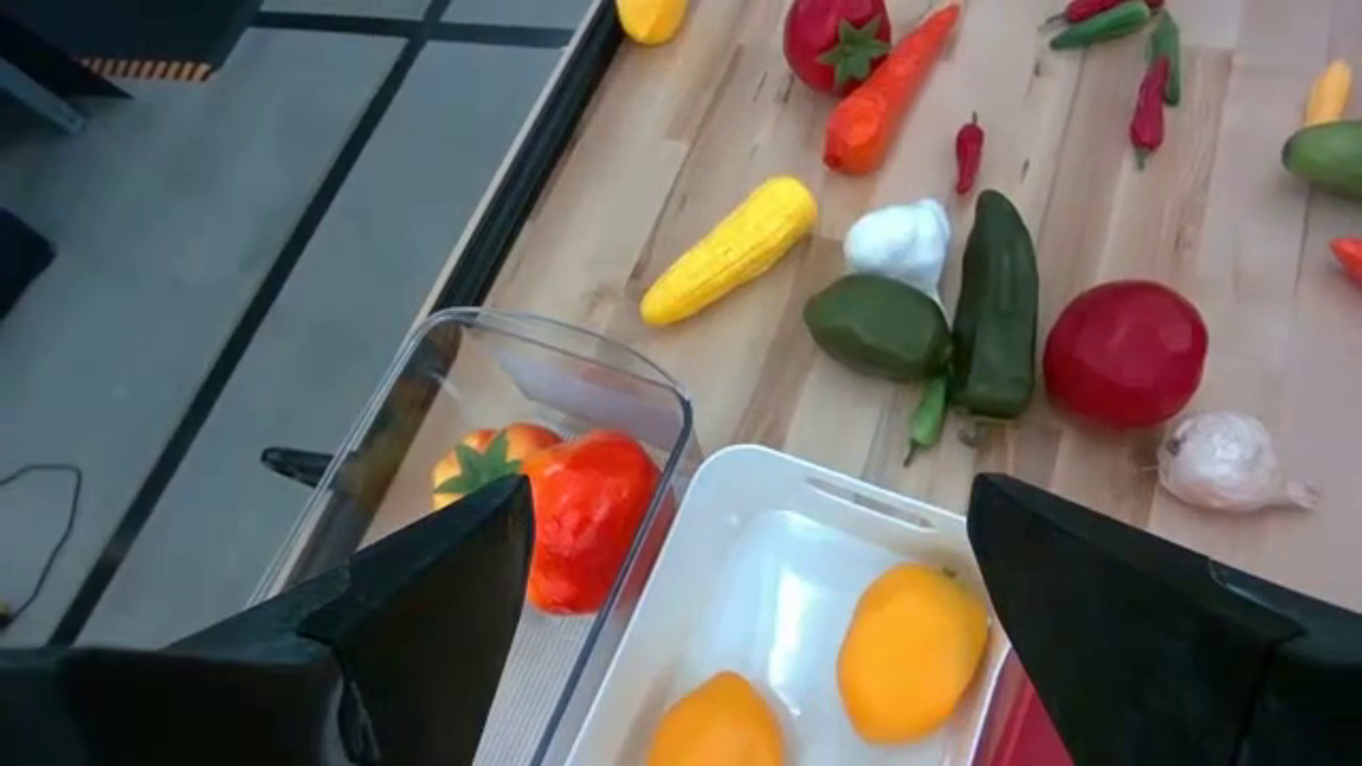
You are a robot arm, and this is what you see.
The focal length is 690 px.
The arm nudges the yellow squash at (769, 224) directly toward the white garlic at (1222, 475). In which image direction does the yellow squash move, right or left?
Right
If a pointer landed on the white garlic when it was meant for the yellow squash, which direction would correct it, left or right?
Left
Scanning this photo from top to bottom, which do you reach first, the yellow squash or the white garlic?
The yellow squash
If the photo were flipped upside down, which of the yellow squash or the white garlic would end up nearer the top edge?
The white garlic
